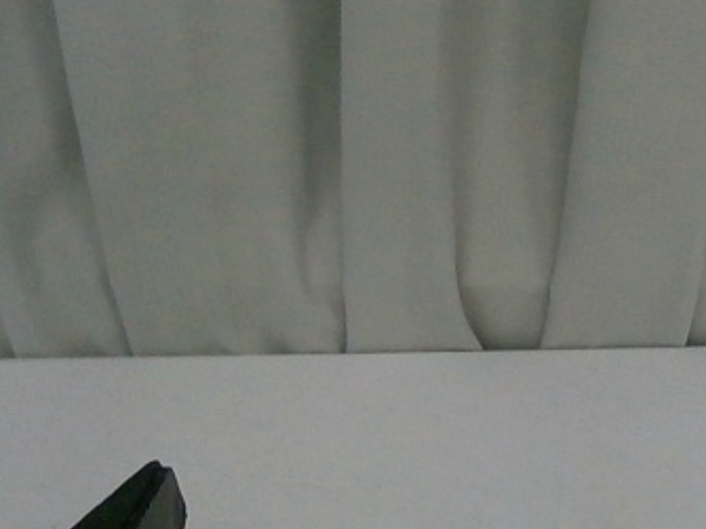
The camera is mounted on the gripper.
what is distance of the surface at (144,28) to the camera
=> 41.5 centimetres
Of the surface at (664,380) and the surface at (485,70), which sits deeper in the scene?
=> the surface at (664,380)
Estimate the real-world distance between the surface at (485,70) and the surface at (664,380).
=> 23.2 centimetres
